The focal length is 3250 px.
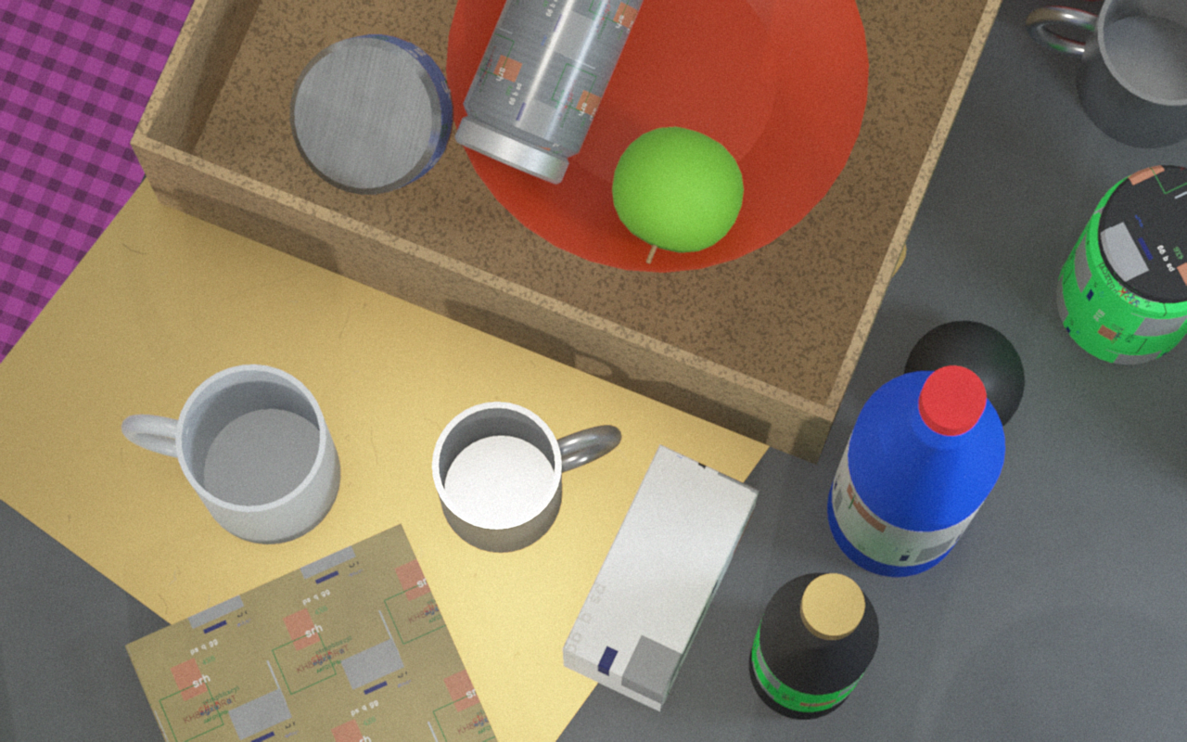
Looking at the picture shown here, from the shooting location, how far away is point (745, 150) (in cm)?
178.7

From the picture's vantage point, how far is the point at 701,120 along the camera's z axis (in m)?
1.790

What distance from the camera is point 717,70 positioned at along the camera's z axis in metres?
1.797

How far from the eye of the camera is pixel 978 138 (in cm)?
185.3

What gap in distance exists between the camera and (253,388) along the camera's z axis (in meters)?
1.758

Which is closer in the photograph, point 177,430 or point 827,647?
point 827,647

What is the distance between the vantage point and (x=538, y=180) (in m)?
1.772

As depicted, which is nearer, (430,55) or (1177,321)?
(1177,321)

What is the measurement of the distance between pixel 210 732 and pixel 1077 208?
567 millimetres

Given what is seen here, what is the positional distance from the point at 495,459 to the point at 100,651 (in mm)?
242

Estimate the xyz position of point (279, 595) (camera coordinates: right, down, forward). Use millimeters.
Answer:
(-171, 122, 1770)

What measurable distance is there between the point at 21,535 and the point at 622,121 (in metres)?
0.404

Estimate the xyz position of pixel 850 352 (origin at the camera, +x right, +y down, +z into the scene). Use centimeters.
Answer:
(13.5, -0.9, 170.1)

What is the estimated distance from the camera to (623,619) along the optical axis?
171.6cm

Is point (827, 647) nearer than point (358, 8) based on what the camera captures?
Yes

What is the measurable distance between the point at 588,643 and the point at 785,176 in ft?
0.915

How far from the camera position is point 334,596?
1770mm
